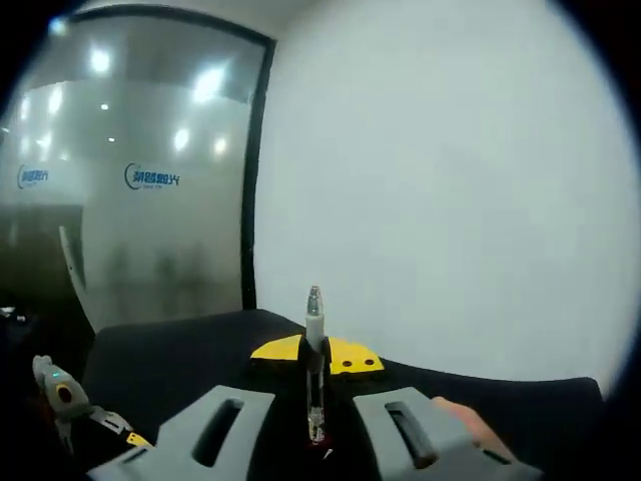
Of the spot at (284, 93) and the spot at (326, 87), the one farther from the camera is the spot at (284, 93).
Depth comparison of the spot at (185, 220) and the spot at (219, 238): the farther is the spot at (219, 238).
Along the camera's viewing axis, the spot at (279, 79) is 809 millimetres out.
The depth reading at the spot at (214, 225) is 815 millimetres.
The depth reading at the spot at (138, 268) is 582 millimetres.
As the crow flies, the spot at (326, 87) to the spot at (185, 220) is 728 millimetres.
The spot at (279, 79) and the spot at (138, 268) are 1045 millimetres apart.
